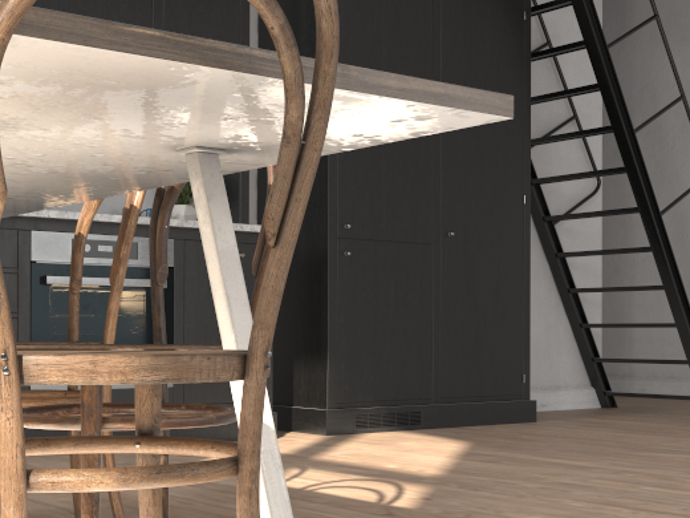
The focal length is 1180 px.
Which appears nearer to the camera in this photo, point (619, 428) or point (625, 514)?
point (625, 514)

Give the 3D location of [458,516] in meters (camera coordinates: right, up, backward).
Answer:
(0.29, -0.66, -3.01)

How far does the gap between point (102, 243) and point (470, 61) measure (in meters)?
2.28

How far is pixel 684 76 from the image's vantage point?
8.96 metres

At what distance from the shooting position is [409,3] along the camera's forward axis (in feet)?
19.2

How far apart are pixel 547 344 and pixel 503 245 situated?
128 cm

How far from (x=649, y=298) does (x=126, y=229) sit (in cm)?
723

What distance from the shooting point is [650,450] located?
4695 mm

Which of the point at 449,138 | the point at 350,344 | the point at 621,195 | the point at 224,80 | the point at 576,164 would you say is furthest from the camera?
the point at 621,195

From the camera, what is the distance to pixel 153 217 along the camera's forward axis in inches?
91.3

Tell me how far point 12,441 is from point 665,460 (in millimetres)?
3627

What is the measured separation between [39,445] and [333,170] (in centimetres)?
413

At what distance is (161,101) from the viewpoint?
1440 mm

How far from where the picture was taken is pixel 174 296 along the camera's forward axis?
4985 millimetres

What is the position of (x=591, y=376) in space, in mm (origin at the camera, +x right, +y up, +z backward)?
(1567, -747, -7412)

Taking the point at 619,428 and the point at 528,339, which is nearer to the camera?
the point at 619,428

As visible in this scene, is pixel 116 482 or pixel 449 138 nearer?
pixel 116 482

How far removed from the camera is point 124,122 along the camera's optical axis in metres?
1.59

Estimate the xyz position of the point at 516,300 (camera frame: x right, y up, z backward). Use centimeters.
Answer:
(91, -22, -622)

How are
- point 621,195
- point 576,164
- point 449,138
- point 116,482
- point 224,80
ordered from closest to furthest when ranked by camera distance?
point 116,482
point 224,80
point 449,138
point 576,164
point 621,195

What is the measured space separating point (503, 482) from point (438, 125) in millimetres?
2308

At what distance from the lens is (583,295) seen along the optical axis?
7448 mm

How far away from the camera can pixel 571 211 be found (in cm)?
732
